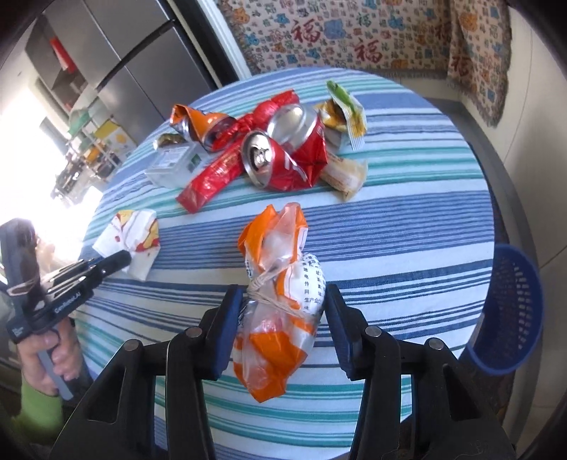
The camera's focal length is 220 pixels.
[request] Which one's further back, the tied bag near (280, 311) or the spot at pixel (446, 144)?
[reply] the spot at pixel (446, 144)
[request] Tell me the distance from the viewpoint to the spot at pixel (233, 158).
[reply] ~21.3 centimeters
[request] distance camera the spot at pixel (217, 72)
[reply] ~76.2 centimeters
[request] The spot at pixel (386, 254) is how far from the camera?
[reply] ~15.1 centimeters
[request] Depth to the spot at pixel (255, 371), please.
[reply] ~8.9 centimeters
[request] Quick check: how far is the tied bag near (280, 311) from the spot at pixel (444, 171)?
[reply] ~20.3 centimeters
[request] depth from camera for the spot at pixel (444, 171)
[reply] ~16.6 centimeters
[request] Estimate depth: the spot at pixel (99, 269).
[reply] ~16.3 centimeters
